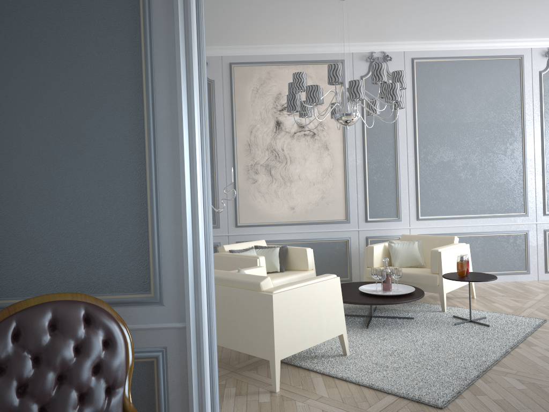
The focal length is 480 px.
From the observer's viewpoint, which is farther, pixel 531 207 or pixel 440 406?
pixel 531 207

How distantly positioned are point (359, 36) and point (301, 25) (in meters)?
0.75

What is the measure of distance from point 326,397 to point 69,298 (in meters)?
1.61

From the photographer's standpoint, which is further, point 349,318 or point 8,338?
point 349,318

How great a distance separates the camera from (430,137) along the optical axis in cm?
540

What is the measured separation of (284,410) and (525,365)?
1580mm

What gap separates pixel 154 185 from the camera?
1674mm

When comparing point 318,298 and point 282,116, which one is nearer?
point 318,298

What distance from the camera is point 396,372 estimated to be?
2.87 meters

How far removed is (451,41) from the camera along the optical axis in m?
5.32

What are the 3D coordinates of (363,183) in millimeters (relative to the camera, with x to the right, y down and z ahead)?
(1010, -158, 5377)

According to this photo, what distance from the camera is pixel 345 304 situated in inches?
181

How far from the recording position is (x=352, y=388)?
8.80 ft

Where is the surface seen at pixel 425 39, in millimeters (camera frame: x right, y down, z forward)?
(1664, -1744, 5242)

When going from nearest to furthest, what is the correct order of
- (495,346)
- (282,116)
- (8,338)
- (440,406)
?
(8,338)
(440,406)
(495,346)
(282,116)

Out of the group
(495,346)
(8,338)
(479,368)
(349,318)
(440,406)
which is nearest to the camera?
(8,338)

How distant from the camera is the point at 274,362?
268cm

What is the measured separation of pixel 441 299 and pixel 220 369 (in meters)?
2.18

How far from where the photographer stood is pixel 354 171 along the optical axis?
211 inches

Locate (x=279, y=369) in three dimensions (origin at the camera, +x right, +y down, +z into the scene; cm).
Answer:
(3, 98, 270)

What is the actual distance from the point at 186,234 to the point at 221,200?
3145mm

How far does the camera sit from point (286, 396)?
2.61 m

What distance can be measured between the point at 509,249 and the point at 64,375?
17.1ft
